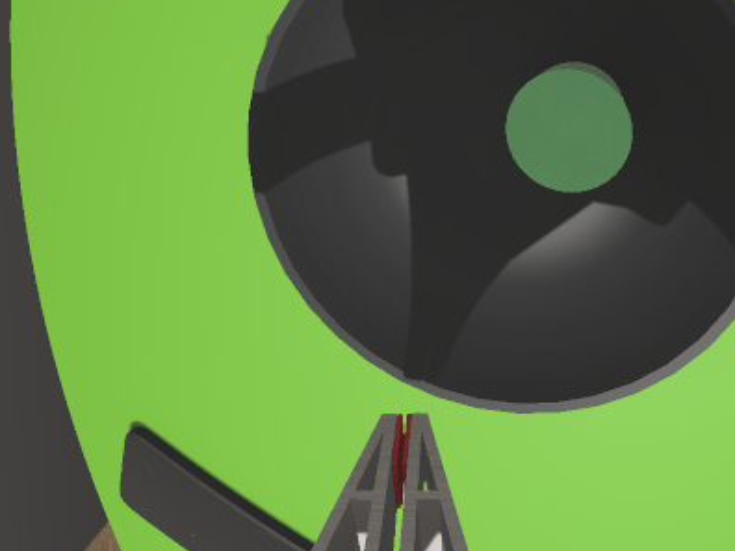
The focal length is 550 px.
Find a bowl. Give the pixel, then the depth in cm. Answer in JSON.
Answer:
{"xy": [438, 179], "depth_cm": 13.7}

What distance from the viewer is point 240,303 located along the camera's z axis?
0.611 ft

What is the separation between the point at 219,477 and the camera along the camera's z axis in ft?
0.786

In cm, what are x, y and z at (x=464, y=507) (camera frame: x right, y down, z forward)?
(3.5, 8.5, 18.9)

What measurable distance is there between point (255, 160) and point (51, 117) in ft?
0.401

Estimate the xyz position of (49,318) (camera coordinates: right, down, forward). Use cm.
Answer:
(-15.6, 1.6, 24.1)

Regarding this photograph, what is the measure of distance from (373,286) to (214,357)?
9.2cm

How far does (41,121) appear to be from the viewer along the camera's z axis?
18.9 cm

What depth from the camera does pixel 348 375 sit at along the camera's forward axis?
0.182 m

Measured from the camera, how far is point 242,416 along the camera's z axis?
0.697 feet

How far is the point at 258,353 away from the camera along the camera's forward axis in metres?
0.193

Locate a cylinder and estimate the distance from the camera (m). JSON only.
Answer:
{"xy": [570, 128], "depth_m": 0.090}

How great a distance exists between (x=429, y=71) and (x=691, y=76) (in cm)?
6.0

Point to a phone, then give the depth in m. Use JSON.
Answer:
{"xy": [212, 520], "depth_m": 0.246}

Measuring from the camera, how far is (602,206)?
12.4 centimetres

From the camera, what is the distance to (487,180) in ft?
0.435
